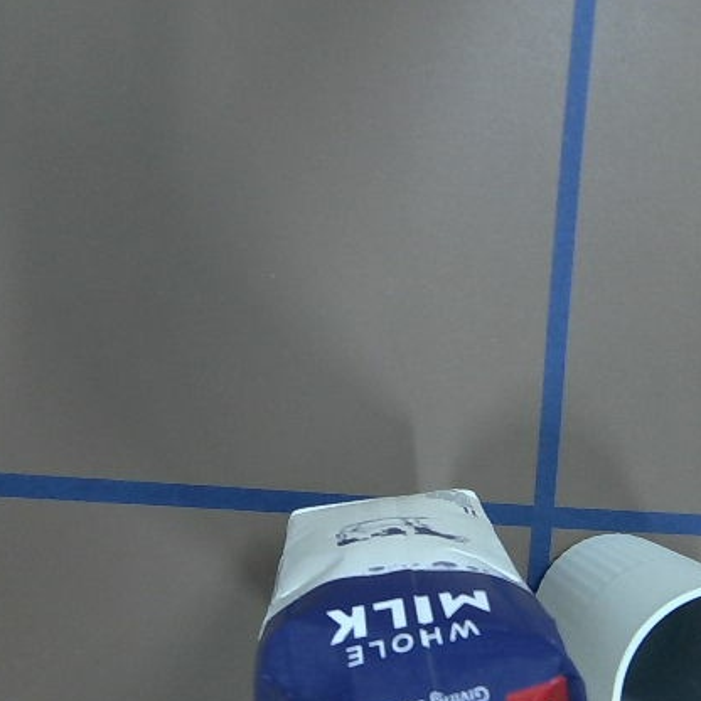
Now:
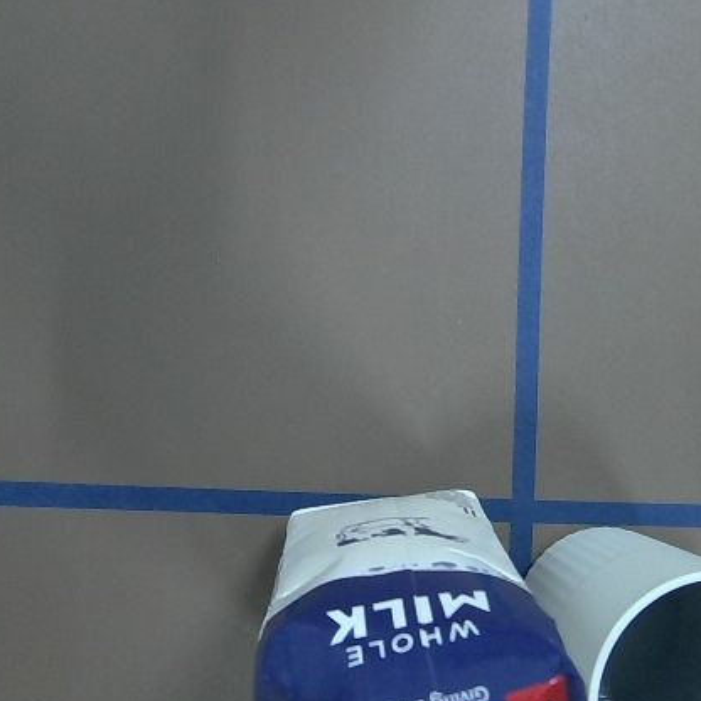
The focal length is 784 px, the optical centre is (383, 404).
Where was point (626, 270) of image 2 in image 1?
[648, 295]
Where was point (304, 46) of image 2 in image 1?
[357, 73]
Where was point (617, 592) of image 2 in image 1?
[637, 599]
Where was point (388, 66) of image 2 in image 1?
[435, 95]
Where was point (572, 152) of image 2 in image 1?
[603, 182]
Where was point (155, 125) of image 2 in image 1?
[215, 143]
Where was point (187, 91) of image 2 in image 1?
[246, 112]
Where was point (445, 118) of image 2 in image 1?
[487, 146]
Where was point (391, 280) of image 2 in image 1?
[430, 297]
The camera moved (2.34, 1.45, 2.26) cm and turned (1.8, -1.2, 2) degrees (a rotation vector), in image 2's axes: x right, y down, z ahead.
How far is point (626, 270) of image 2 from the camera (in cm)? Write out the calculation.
Match in image 1: (648, 295)
Lens distortion: small
With the camera's turn undone = (648, 295) rotated by (-1.8, 1.2, -2) degrees = (662, 310)
Disparity in y = 310 - 270 = 40 px
Pixels from centre = 310 - 404 = -94 px
Depth = (focal length · move down - pixels from centre · move ahead) / disparity = (784 · 1.45 - (-94) · 2.26) / 40 = (1136.8 - (-212.44)) / 40 = 1349.24 / 40 = 33.7 cm
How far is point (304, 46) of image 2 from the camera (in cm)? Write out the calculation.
Match in image 1: (357, 73)
Lens distortion: small
With the camera's turn undone = (357, 73) rotated by (-1.8, 1.2, -2) degrees = (363, 103)
Disparity in x = 363 - 304 = 59 px
Pixels from centre = 363 - 383 = -20 px
Depth = (focal length · move right - pixels from centre · move ahead) / disparity = (784 · 2.34 - (-20) · 2.26) / 59 = (1834.56 - (-45.2)) / 59 = 1879.76 / 59 = 31.9 cm
